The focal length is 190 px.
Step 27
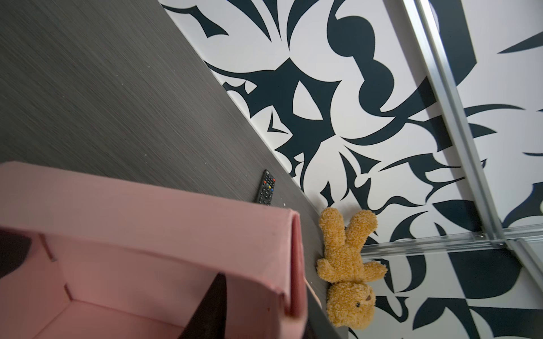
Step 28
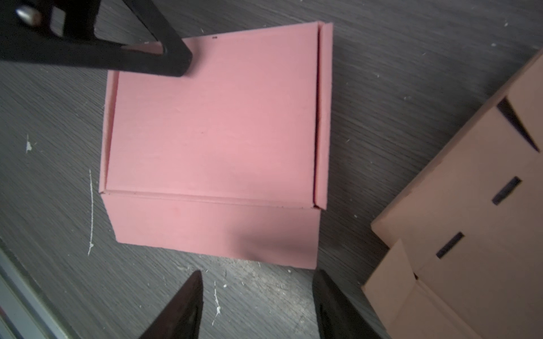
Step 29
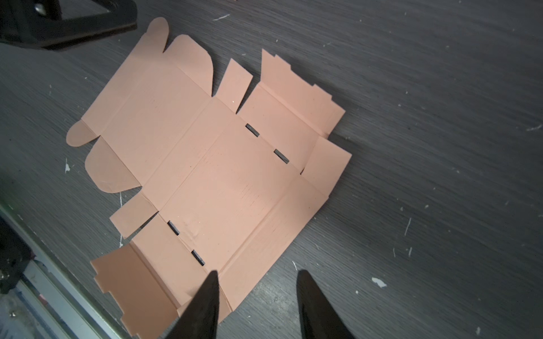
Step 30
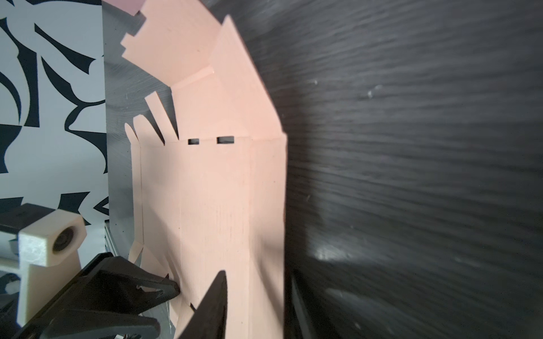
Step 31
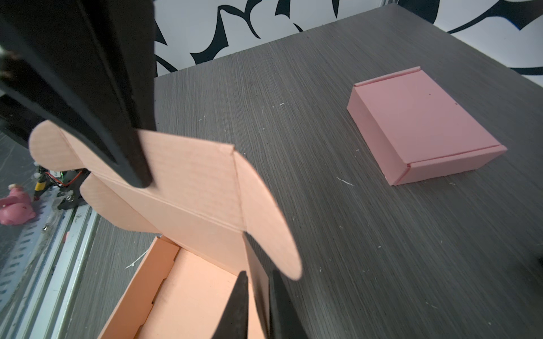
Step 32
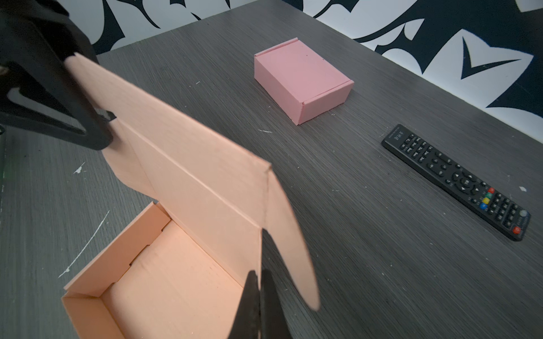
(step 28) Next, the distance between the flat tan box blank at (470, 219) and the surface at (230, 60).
About 17.8 centimetres apart.

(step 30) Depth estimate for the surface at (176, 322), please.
20.2 centimetres, roughly.

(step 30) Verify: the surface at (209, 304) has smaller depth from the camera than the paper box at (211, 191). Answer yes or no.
Yes.

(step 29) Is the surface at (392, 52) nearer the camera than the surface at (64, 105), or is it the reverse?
The surface at (392, 52) is nearer the lens.

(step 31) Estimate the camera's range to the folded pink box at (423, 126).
Somewhere near 23.6 centimetres.

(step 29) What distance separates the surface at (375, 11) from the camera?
Its depth is about 20.9 centimetres.

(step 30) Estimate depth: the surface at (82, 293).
Estimated at 17.4 centimetres.

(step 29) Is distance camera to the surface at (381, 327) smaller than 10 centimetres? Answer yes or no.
No.

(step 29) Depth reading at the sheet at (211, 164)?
The depth is 22.8 centimetres.

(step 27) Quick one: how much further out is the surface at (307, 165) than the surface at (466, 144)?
By about 20.9 centimetres.

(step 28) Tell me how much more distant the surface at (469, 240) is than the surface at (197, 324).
It's 3.6 centimetres farther away.

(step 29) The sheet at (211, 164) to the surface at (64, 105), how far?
Approximately 25.9 centimetres.

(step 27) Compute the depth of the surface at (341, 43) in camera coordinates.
42.5 centimetres, roughly.

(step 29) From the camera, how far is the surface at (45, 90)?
Close to 29.9 centimetres.

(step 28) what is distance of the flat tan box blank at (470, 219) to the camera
It's roughly 12.0 centimetres from the lens.

